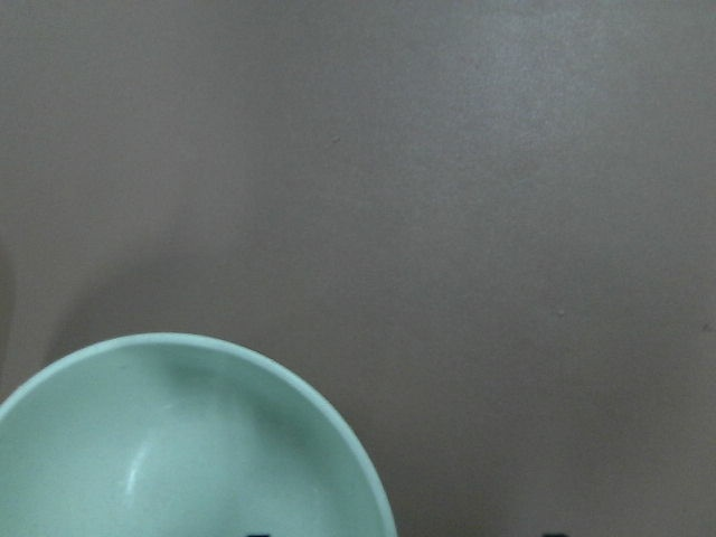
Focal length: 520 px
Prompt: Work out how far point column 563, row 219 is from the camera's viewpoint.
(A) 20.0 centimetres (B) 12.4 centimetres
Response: (A)

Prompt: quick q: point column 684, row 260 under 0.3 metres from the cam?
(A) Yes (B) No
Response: (A)

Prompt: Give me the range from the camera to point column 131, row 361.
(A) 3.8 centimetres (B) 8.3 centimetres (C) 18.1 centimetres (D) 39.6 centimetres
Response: (C)

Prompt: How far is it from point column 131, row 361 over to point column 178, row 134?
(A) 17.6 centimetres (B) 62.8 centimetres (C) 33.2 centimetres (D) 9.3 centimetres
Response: (D)

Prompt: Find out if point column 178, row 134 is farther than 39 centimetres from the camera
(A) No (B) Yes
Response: (A)

